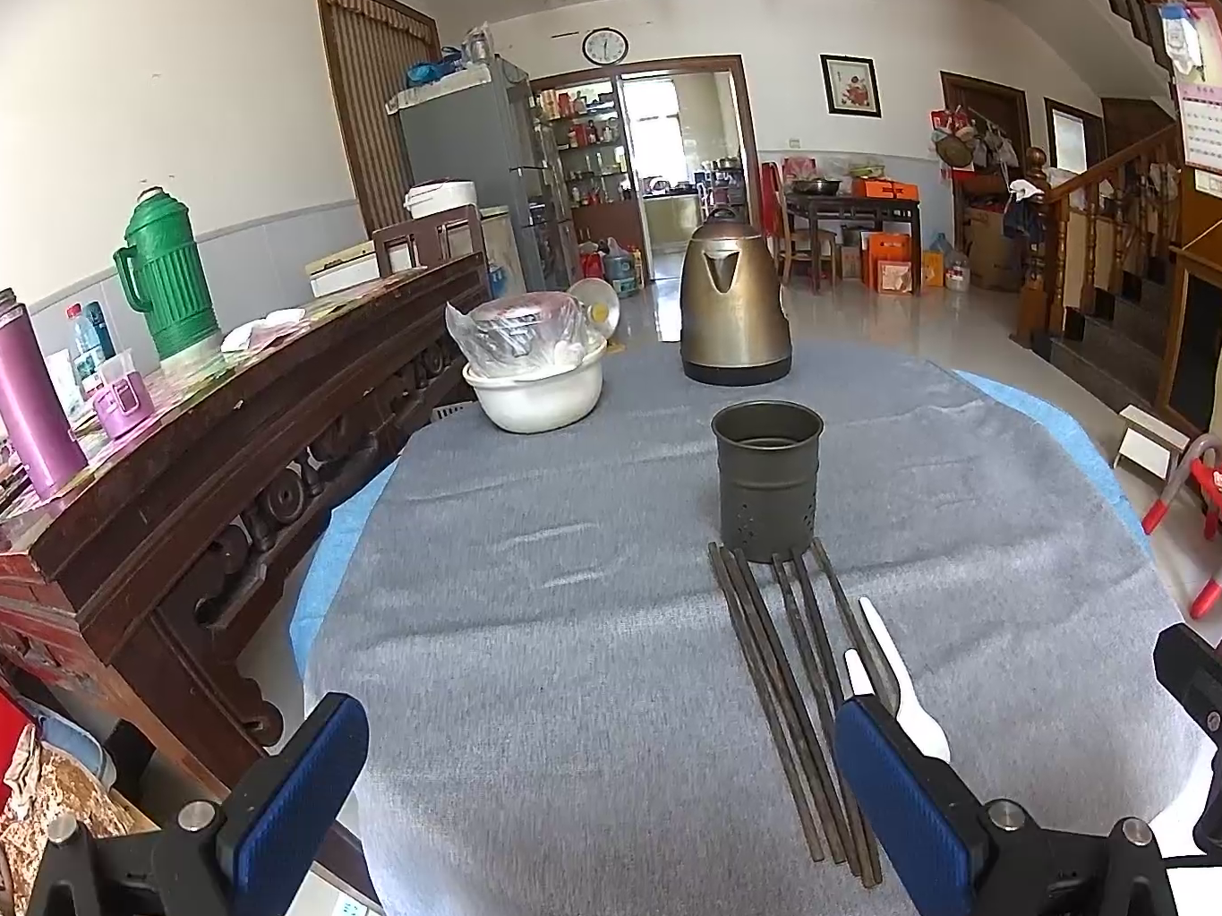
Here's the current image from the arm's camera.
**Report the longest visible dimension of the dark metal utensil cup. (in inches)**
Approximately 4.6 inches.

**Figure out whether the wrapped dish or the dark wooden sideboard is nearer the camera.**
Should be the dark wooden sideboard.

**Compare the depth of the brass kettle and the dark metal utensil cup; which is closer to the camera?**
the dark metal utensil cup

